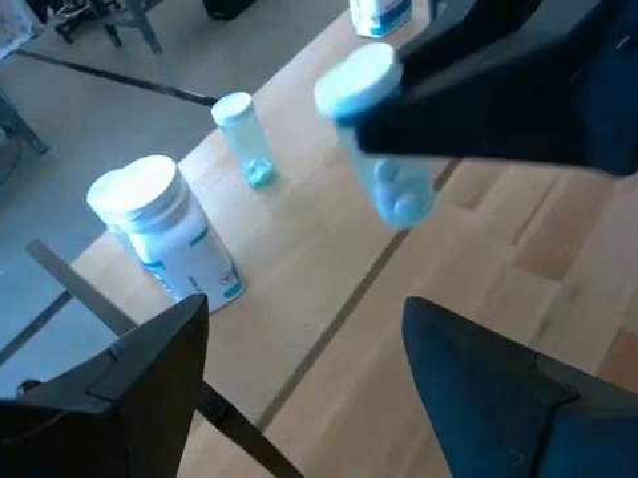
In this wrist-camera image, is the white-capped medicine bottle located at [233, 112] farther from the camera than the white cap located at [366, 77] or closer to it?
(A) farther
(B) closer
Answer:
(A)
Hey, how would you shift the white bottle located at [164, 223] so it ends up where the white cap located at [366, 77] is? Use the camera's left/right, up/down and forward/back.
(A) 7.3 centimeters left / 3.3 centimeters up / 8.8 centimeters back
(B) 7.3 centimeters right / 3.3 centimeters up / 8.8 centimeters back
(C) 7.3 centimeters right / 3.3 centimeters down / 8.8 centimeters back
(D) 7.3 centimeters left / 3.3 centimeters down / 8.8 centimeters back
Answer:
(B)
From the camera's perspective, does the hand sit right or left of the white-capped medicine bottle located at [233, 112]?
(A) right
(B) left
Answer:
(A)
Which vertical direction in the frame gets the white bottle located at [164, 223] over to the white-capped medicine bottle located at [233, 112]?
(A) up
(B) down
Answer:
(A)
